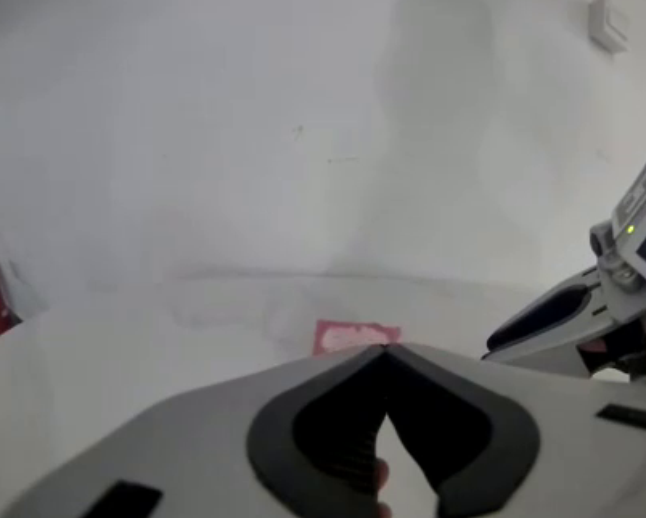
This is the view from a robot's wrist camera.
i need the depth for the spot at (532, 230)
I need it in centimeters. Around 35.4 cm
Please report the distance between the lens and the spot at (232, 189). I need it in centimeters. Around 36.2 cm
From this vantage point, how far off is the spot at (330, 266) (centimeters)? Around 40.9 cm
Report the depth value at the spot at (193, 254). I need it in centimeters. Around 41.3 cm
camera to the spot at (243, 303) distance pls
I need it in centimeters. Around 31.1 cm
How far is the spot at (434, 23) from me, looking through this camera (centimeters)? Around 23.0 cm
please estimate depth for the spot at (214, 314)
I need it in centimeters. Around 28.5 cm
